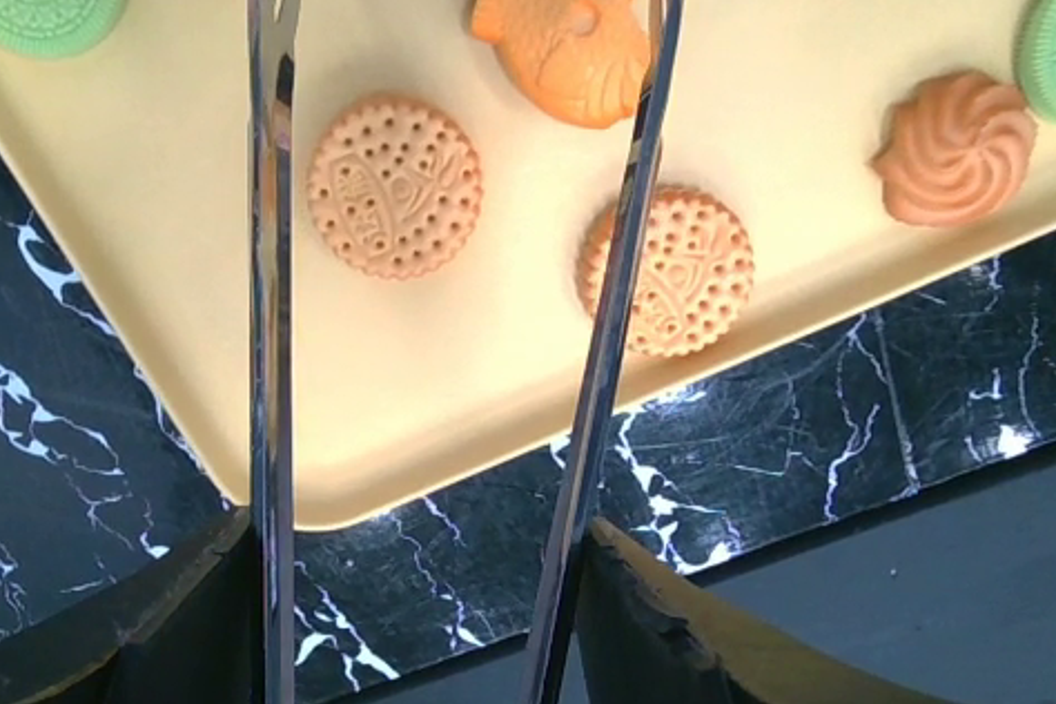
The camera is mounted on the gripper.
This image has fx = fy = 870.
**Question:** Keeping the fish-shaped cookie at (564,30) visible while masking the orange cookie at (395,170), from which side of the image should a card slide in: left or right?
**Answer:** Left.

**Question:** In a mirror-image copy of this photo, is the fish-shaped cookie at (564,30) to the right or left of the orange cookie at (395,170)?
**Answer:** Left.

